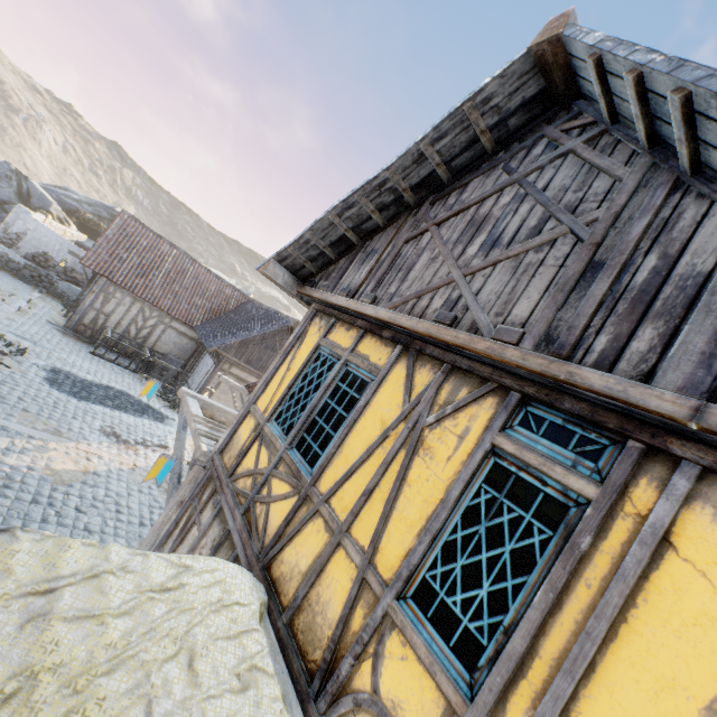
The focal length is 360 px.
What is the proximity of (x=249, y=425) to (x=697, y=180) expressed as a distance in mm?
5355

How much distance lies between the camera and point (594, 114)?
325 cm

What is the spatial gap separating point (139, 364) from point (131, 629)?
16.5 metres

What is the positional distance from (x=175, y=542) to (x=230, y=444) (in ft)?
5.01

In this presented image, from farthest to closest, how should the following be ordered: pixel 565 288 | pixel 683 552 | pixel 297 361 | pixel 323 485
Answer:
pixel 297 361 → pixel 323 485 → pixel 565 288 → pixel 683 552

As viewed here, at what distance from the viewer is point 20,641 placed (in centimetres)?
185

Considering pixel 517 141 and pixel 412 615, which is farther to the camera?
pixel 517 141

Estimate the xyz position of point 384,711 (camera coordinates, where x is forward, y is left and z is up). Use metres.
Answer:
(2.29, -0.17, -2.26)

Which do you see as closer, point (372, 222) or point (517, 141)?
point (517, 141)

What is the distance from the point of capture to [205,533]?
15.7ft

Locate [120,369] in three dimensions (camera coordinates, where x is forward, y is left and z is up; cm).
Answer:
(1574, 1045, -47)

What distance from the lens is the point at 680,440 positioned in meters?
1.94

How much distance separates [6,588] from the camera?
2.01 m

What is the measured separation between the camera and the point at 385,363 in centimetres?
396

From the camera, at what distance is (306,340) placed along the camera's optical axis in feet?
18.0

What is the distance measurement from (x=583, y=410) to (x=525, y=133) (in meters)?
3.16

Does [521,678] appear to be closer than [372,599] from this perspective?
Yes

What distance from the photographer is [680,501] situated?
6.00ft

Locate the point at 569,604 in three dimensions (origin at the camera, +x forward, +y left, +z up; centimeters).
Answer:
(195, -115, -134)

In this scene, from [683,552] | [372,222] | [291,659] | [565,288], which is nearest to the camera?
[683,552]

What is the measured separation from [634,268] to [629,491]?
1.41 metres

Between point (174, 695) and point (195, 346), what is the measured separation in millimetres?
18859

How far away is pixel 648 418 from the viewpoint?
198cm
